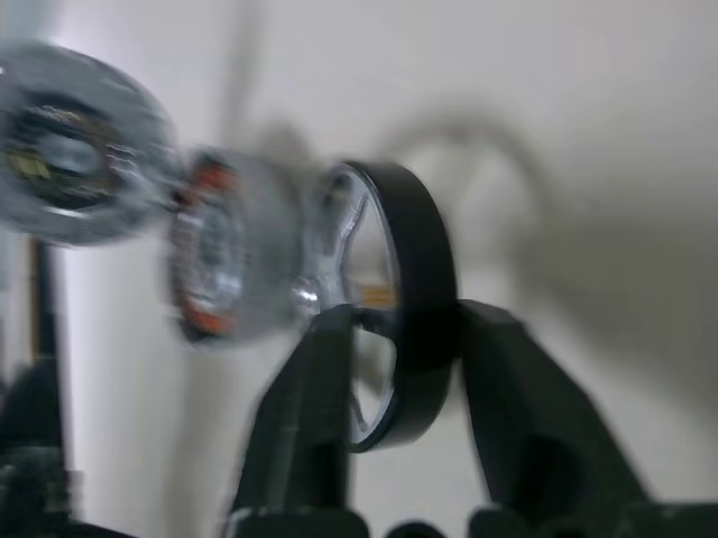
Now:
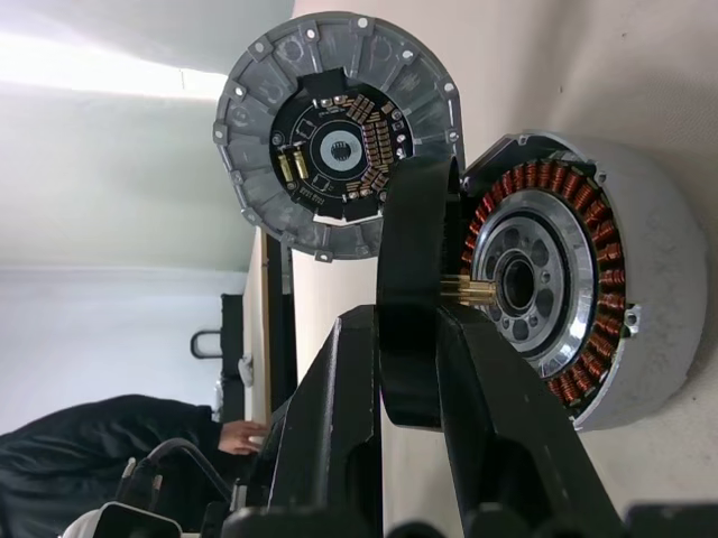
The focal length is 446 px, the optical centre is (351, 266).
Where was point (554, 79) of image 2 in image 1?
[241, 115]
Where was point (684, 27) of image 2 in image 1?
[295, 98]
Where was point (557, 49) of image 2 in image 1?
[242, 94]
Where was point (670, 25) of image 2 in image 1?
[290, 95]
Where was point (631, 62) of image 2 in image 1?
[275, 113]
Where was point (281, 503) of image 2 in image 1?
on the gripper
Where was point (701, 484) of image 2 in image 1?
hidden
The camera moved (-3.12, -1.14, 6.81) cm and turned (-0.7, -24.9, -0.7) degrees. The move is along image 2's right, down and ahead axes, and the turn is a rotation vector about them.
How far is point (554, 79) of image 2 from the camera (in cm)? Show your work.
Same point in image 1: (241, 115)
Lens distortion: small
Corrected for the turn = (241, 115) rotated by (0.7, 24.9, 0.7) degrees = (440, 110)
Disparity in x = 440 − 554 = -114 px
Pixels from centre = 440 − 351 = 89 px
Depth = (focal length × move right − pixels from centre × move ahead) / disparity = (446 × (-3.12) − 89 × 6.81) / (-114) = (-1391.52 − 606.09) / (-114) = -1997.61 / (-114) = 17.5 cm
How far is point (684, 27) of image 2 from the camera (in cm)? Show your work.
Same point in image 1: (295, 98)
Lens distortion: small
Corrected for the turn = (295, 98) rotated by (0.7, 24.9, 0.7) degrees = (496, 85)
Disparity in x = 496 − 684 = -188 px
Pixels from centre = 496 − 351 = 145 px
Depth = (focal length × move right − pixels from centre × move ahead) / disparity = (446 × (-3.12) − 145 × 6.81) / (-188) = (-1391.52 − 987.45) / (-188) = -2378.97 / (-188) = 12.7 cm
